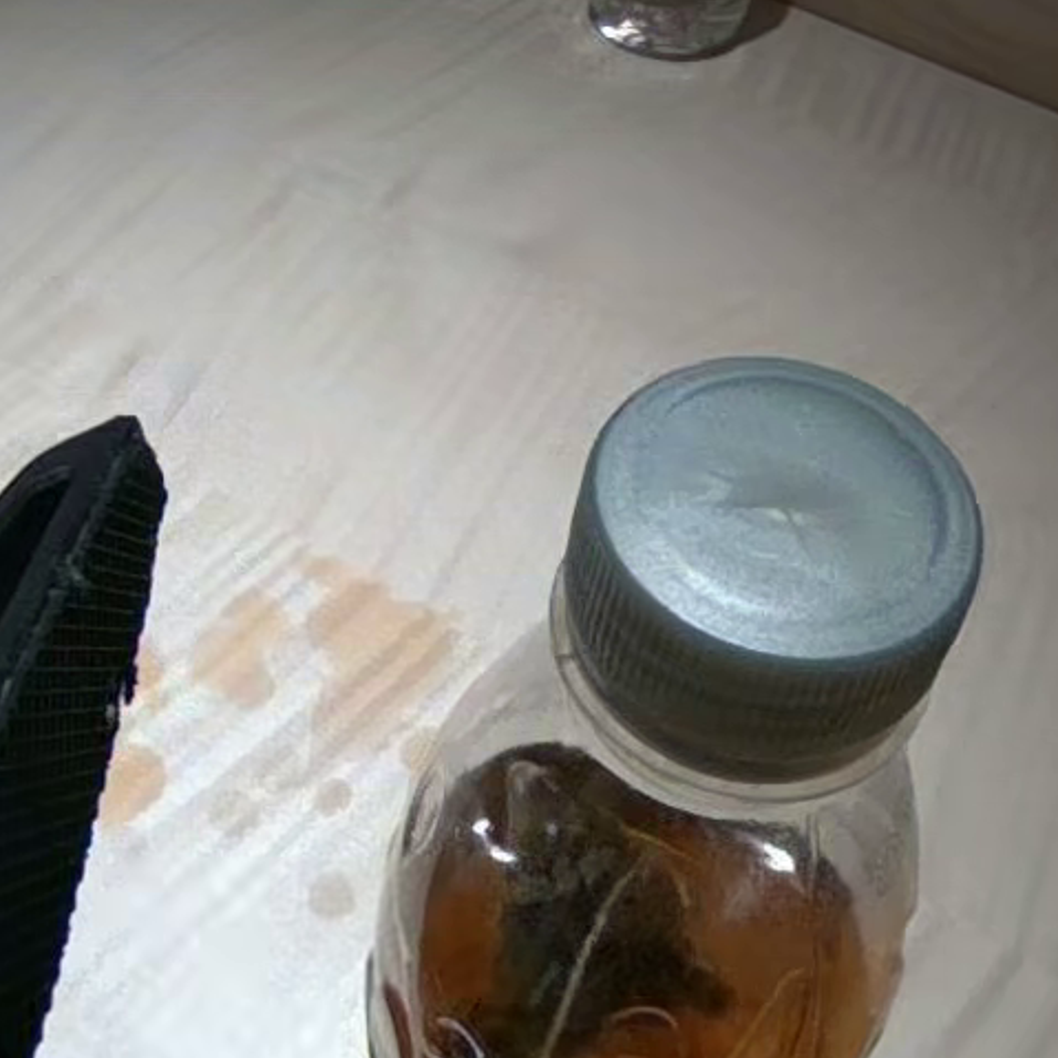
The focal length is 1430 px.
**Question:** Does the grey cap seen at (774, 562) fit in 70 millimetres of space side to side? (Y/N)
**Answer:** Y

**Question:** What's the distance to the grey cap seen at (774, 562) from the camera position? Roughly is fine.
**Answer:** The grey cap seen at (774, 562) sits about 0.10 metres away.

